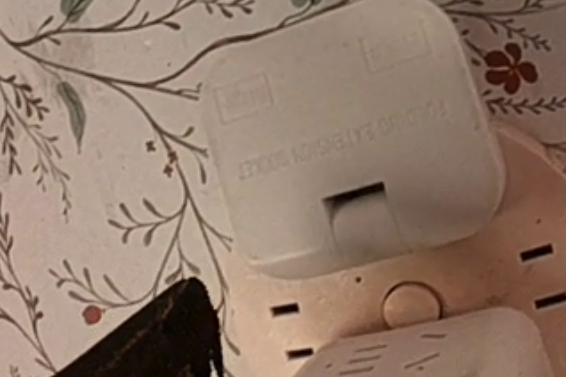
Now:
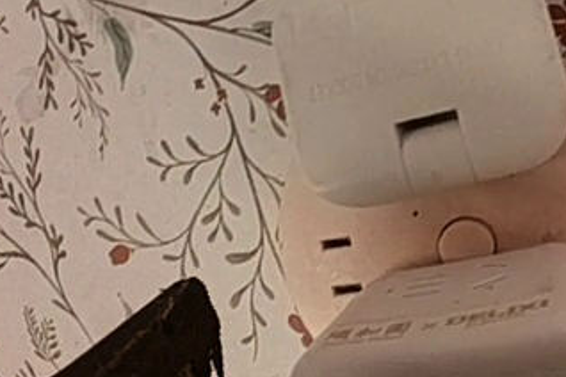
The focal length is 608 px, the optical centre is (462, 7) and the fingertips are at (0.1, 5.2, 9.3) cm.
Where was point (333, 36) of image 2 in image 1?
[257, 111]
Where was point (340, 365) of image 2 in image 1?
out of view
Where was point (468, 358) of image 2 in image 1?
out of view
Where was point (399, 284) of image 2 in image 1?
[341, 355]
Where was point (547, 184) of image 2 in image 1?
[488, 246]
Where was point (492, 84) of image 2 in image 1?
[416, 156]
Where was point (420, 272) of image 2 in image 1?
[365, 341]
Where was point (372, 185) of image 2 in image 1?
[307, 260]
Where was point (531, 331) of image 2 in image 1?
out of view
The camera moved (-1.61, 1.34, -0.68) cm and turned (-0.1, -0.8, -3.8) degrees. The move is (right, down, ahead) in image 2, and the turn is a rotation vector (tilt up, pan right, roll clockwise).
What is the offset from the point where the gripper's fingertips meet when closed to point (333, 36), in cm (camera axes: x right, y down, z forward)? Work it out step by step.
In image 1: (257, 111)
Lens distortion: too large to triangulate
Estimated depth ≈ 13.6 cm
Right of the camera = (x - centre x) · depth / focal length = (333 - 462) · 13.6 / 608 = -2.9 cm
Down from the camera = (y - centre y) · depth / focal length = (36 - 7) · 13.6 / 608 = 0.6 cm
Offset = (right, down, depth) - fingertips = (-2.9, 0.6, 13.6) - (0.1, 5.2, 9.3) = (-3.0, -4.6, 4.3) cm
Between the fingers? no
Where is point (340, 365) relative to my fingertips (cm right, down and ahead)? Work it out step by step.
In image 1: out of view, so can't triangulate
Estimated depth ≈ 8.2 cm
Right of the camera ≈ -1.9 cm
Down from the camera ≈ 5.6 cm
Offset = (right, down, depth) - fingertips = (-1.9, 5.6, 8.2) - (0.1, 5.2, 9.3) = (-2.0, 0.4, -1.1) cm
Between the fingers? maybe
